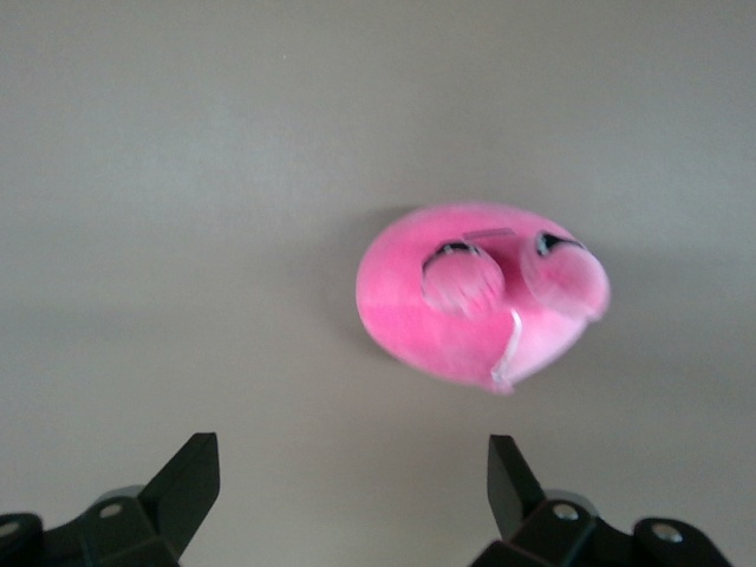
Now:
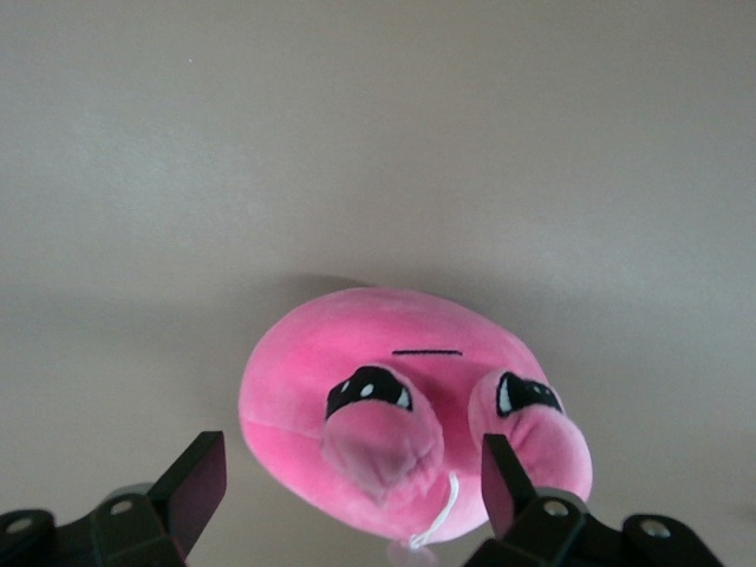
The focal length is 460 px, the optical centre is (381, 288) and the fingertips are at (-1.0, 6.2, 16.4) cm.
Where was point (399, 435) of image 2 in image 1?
[472, 266]
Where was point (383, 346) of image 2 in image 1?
[455, 232]
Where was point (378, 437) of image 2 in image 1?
[458, 268]
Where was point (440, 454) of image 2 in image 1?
[500, 281]
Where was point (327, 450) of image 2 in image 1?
[427, 294]
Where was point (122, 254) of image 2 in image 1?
[254, 211]
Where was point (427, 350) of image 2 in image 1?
[487, 231]
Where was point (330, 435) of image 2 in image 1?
[427, 281]
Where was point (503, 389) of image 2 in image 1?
[540, 239]
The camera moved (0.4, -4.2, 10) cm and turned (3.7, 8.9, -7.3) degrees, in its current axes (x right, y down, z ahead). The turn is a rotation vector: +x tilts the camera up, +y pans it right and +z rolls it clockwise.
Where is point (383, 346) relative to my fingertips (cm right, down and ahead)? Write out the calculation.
Match in image 1: (455, 232)
Lens distortion: small
Corrected for the turn = (455, 232) rotated by (-3.7, -8.9, 7.3) degrees = (387, 268)
Parallax in y = 268 - 346 = -78 px
Pixels from centre = 268 - 288 = -20 px
Depth = (focal length · move down - pixels from centre · move ahead) / parallax = (460 · (-4.2) - (-20) · 10) / (-78) = (-1932 - (-200)) / (-78) = -1732 / (-78) = 22.2 cm
Right of the camera = (x - centre x) · depth / focal length = (383 - 381) · 22.2 / 460 = 0.1 cm
Down from the camera = (y - centre y) · depth / focal length = (346 - 288) · 22.2 / 460 = 2.8 cm
From the fingertips = (right, down, depth) - fingertips = (0.1, 2.8, 22.2) - (-1.0, 6.2, 16.4) = (1.1, -3.4, 5.8) cm
If I closed now, would that point be between the fingertips? no
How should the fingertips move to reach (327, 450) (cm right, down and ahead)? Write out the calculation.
Match in image 1: (427, 294)
Lens distortion: small
Corrected for the turn = (427, 294) rotated by (-3.7, -8.9, 7.3) degrees = (353, 325)
Parallax in y = 325 - 450 = -125 px
Pixels from centre = 325 - 288 = 37 px
Depth = (focal length · move down - pixels from centre · move ahead) / parallax = (460 · (-4.2) - 37 · 10) / (-125) = (-1932 - 370) / (-125) = -2302 / (-125) = 18.4 cm
Right of the camera = (x - centre x) · depth / focal length = (327 - 381) · 18.4 / 460 = -2.2 cm
Down from the camera = (y - centre y) · depth / focal length = (450 - 288) · 18.4 / 460 = 6.5 cm
From the fingertips = (right, down, depth) - fingertips = (-2.2, 6.5, 18.4) - (-1.0, 6.2, 16.4) = (-1.2, 0.3, 2.0) cm
If I closed now, would that point be between the fingertips? no
